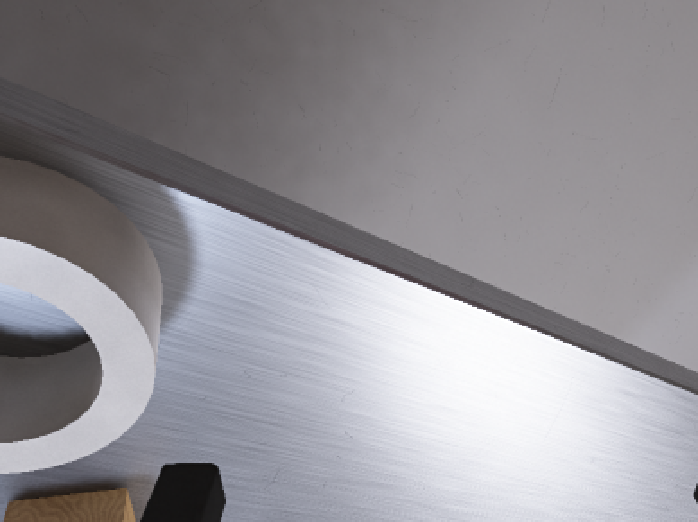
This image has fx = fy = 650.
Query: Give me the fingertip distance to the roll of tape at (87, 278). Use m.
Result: about 0.156 m
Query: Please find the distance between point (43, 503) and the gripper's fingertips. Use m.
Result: about 0.303 m
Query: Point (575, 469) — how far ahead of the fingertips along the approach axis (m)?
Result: about 0.230 m
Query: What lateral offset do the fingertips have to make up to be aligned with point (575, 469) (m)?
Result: right 0.101 m
